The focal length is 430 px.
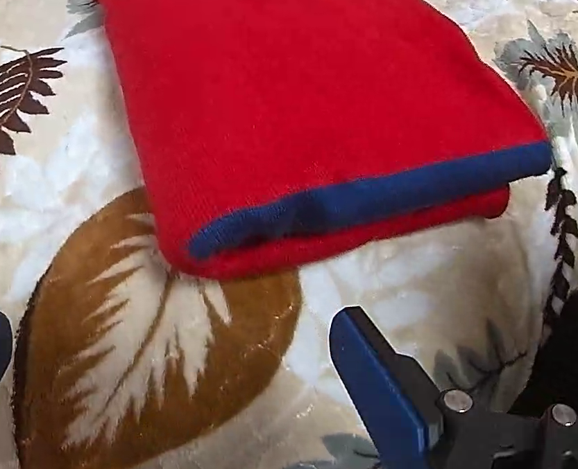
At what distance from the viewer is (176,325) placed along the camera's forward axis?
0.546ft

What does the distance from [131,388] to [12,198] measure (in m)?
0.117

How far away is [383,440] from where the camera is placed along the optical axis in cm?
8.5

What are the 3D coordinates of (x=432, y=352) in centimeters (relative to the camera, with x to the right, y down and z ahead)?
(6.6, 5.2, 17.9)

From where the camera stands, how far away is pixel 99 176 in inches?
7.86

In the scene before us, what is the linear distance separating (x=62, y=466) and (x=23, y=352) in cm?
5.3

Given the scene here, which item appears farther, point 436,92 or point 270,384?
point 436,92

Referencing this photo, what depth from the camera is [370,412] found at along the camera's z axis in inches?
3.67

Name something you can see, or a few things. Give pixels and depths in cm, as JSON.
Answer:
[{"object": "red sweater", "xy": [302, 101], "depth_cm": 17.4}]

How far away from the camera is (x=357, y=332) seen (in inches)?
4.07

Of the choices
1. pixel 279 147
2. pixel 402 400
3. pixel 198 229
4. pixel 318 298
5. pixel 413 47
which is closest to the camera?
pixel 402 400

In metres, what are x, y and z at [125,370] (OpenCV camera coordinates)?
(-0.062, 0.056, 0.156)

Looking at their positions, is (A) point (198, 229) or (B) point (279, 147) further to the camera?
(B) point (279, 147)

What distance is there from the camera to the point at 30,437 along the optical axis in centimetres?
13.8

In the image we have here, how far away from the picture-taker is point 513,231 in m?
0.213

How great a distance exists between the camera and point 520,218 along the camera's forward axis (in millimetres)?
219

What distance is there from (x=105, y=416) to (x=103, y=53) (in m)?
0.234

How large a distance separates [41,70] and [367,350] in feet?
0.904
